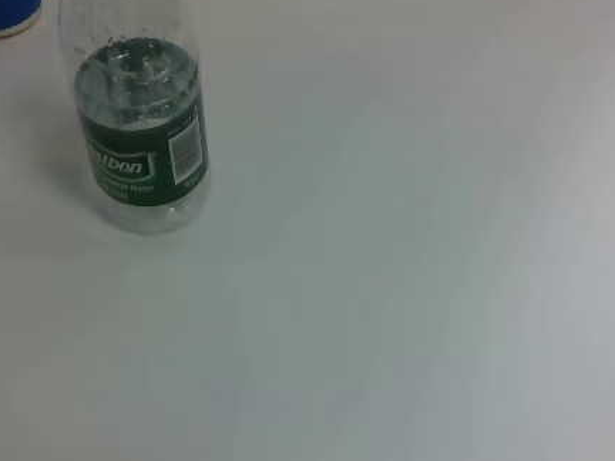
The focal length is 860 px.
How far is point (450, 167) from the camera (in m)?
0.483
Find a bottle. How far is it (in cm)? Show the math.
Pixel: (128, 49)
Edge pixels: (73, 92), (199, 65)
Apparent size = sqrt((199 - 73)**2 + (92 - 65)**2) = 129 px
Real size ~ 5.7 cm
Depth = focal length * real size / apparent size = 860 * 5.7 / 129 = 38.0 cm
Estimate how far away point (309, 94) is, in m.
0.517
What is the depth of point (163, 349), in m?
0.407
